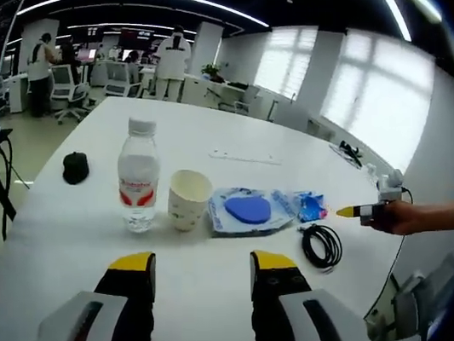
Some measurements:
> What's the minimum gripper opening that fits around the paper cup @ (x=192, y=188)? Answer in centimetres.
About 5.6 centimetres across.
